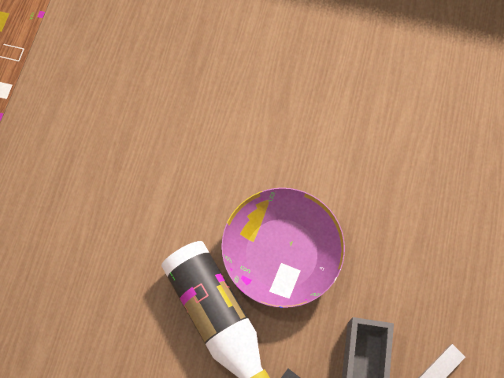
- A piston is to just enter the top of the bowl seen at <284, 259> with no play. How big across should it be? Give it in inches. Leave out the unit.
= 5.4
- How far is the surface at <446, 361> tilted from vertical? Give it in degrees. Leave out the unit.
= 90
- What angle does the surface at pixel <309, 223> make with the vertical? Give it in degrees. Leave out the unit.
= 47
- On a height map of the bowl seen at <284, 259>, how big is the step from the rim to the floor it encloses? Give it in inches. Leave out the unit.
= 1.4
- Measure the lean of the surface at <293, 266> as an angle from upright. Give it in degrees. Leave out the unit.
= 90
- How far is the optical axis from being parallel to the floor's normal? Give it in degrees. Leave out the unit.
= 19
